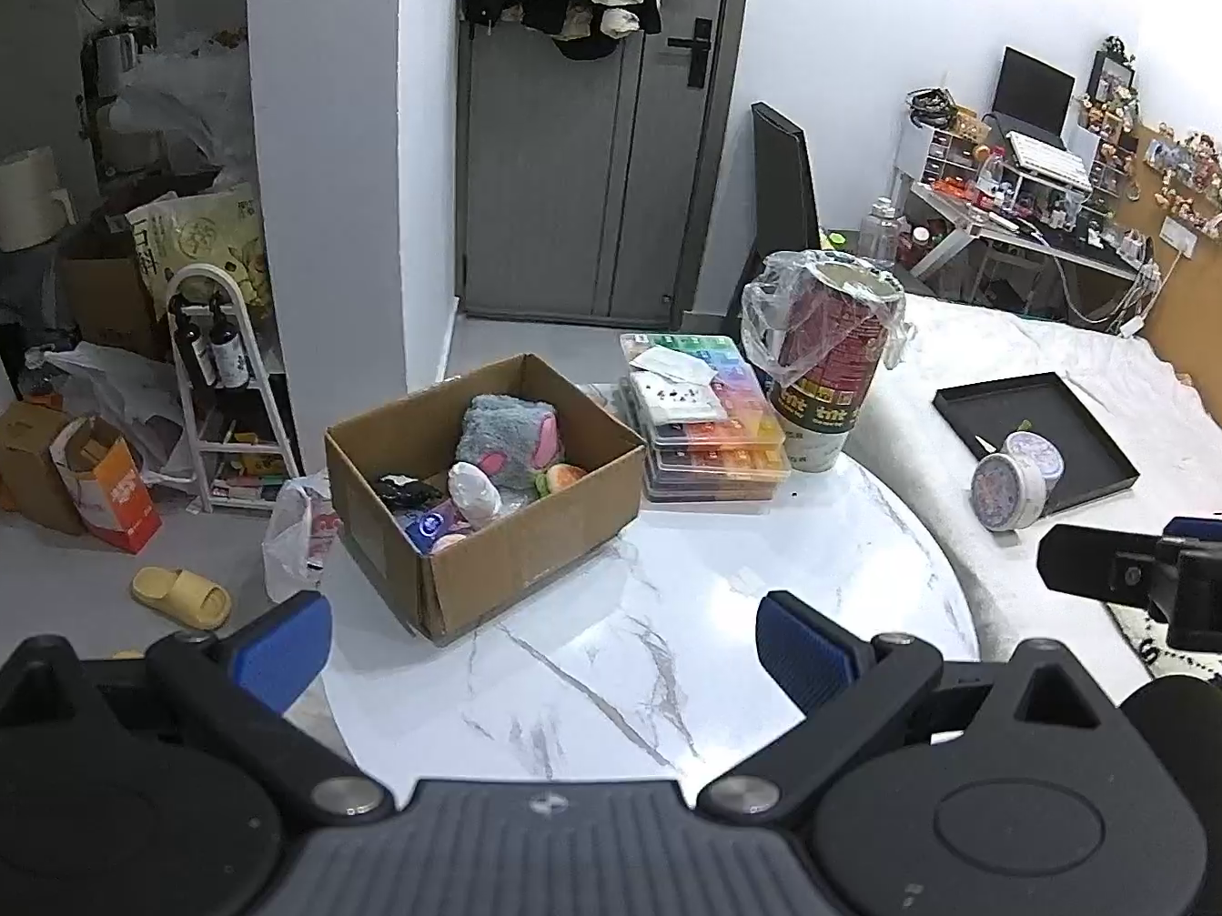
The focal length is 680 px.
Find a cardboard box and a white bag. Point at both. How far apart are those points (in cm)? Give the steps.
Cardboard box: at (449, 590), depth: about 43.8 cm
White bag: at (303, 528), depth: about 109.6 cm
Difference across the image: about 35.4 cm
Depth difference = 109.6 - 43.8 = 65.8 cm
Total distance = sqrt(difference across the image^2 + depth difference^2) = sqrt(35.4^2 + 65.8^2) = 74.7 cm
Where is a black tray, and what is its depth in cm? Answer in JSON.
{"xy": [990, 409], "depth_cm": 120.4}
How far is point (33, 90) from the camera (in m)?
1.44
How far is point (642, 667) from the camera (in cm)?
47.4
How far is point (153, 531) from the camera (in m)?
1.37
